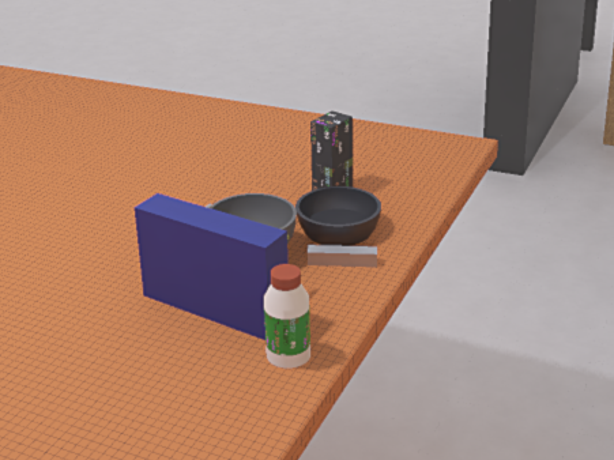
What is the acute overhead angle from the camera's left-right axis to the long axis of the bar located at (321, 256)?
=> ~5°
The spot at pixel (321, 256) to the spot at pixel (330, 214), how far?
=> ~116 mm
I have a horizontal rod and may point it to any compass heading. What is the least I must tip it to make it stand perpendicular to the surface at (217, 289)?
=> ~0°
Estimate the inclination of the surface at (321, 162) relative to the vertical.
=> ~0°
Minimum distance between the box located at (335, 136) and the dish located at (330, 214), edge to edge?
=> ~16 mm
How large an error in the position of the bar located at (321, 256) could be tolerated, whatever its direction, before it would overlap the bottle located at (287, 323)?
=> ~155 mm
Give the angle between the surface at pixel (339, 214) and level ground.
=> ~2°
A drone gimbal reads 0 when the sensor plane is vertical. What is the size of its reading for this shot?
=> ~29°
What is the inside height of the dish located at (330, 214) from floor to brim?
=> ~28 mm
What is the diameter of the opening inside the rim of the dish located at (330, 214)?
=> ~100 mm
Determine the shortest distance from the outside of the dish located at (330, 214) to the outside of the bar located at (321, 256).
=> ~19 mm
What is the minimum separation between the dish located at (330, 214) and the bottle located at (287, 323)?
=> ~192 mm
